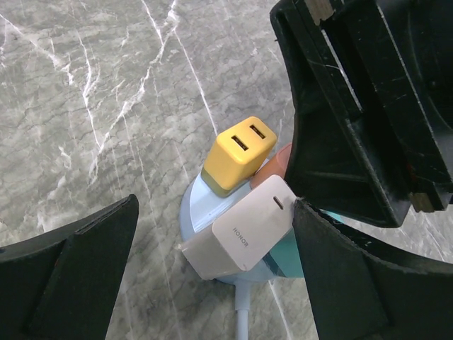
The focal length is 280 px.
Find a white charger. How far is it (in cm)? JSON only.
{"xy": [230, 246], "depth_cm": 13.2}
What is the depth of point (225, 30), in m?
0.34
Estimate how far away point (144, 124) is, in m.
0.24
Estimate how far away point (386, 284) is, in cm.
6.5
